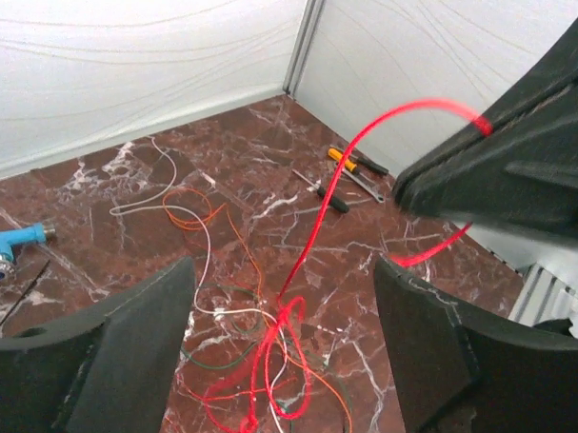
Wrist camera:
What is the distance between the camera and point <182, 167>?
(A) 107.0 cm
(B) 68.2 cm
B
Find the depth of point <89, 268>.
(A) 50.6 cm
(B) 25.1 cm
A
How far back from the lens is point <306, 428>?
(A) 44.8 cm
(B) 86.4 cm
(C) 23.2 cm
A
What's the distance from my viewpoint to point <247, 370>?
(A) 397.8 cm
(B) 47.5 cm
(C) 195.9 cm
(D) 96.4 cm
B
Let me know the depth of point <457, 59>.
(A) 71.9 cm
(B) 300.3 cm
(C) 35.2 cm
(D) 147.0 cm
A
